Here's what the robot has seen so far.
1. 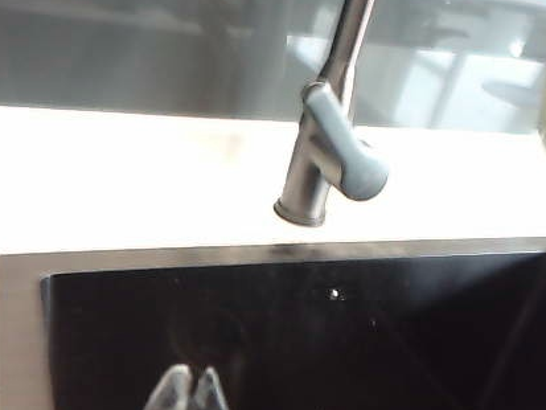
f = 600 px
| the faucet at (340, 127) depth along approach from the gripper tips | 306 millimeters |
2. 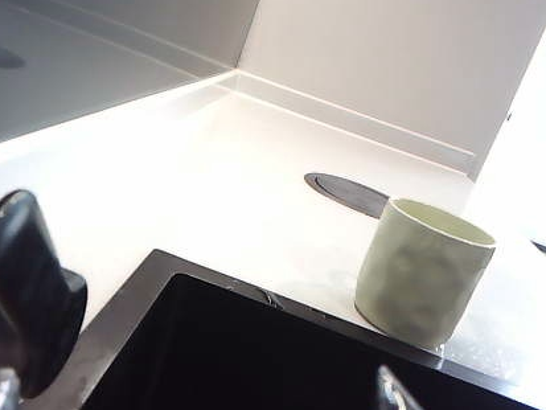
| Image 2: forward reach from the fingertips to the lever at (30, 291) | 54 millimeters |
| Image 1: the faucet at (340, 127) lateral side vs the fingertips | right |
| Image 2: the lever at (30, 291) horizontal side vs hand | left |
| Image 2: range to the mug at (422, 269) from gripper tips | 390 millimeters |
